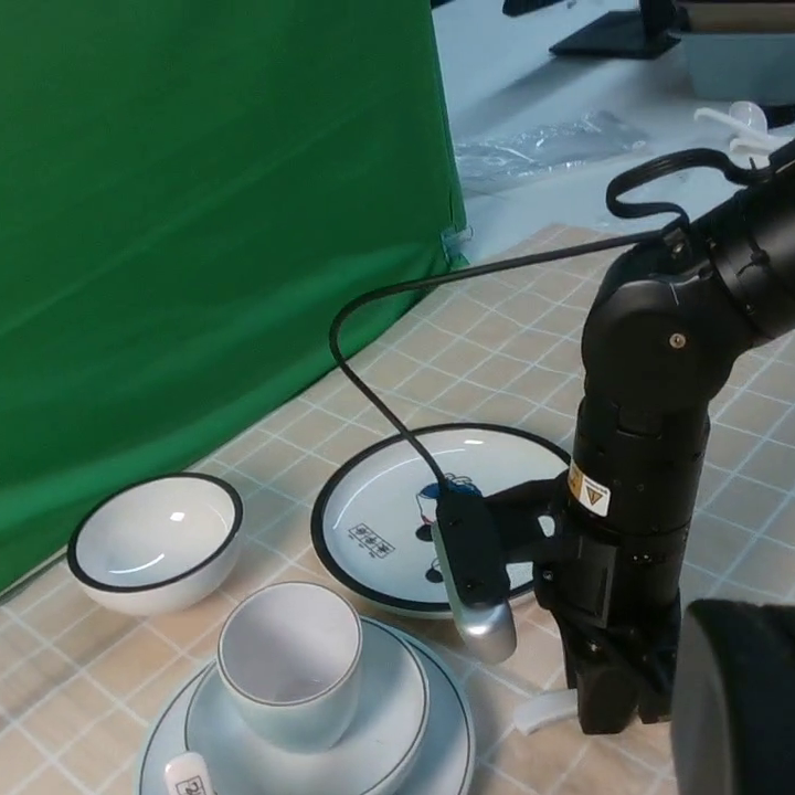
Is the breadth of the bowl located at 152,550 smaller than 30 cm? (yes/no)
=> Yes.
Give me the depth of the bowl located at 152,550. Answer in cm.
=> 66.7 cm.
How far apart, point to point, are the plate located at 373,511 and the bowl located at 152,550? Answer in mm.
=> 154 mm.
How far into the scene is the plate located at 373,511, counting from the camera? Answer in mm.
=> 705 mm.
